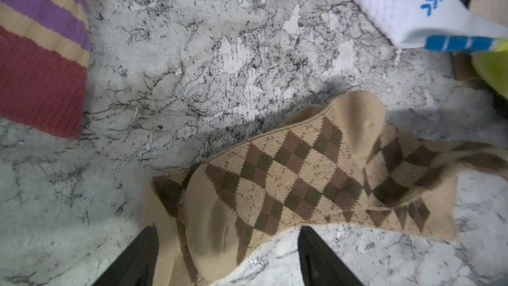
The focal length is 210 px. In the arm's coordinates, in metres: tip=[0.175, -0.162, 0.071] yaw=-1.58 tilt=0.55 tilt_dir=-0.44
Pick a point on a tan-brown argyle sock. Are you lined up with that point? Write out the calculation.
Tan-brown argyle sock: pixel (335, 168)
Going straight down, the gripper lands at: (207, 200)
Gap right in the image ≈ 0.107 m
Gap up in the image ≈ 0.015 m
Image right, in the arm's axes = (cos(yaw), sin(yaw)) = (cos(-1.58), sin(-1.58)) = (-0.009, -1.000)
Image up, in the arm's axes = (-sin(yaw), cos(yaw)) = (1.000, -0.009)
Move = gap right × image right + gap up × image up = 0.107 × (-0.009, -1.000) + 0.015 × (1.000, -0.009) = (0.014, -0.107) m
Target = tip + move = (0.175, -0.162) + (0.014, -0.107) = (0.189, -0.269) m
Length of the move = √(0.014² + (-0.107)²) = 0.108 m
Lined up (within 0.02 m)? 0.108 ≥ 0.02, so no
